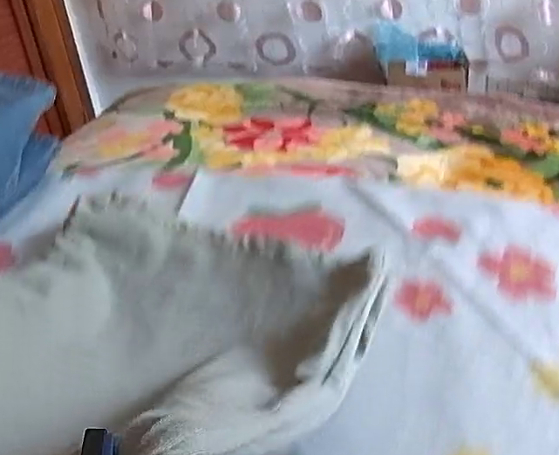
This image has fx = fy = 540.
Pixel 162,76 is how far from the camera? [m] 2.171
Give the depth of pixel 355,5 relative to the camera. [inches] 72.6
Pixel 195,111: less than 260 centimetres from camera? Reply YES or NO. YES
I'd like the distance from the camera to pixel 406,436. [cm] 22.9
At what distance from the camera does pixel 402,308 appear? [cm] 30.5
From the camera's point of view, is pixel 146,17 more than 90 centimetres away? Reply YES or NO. YES
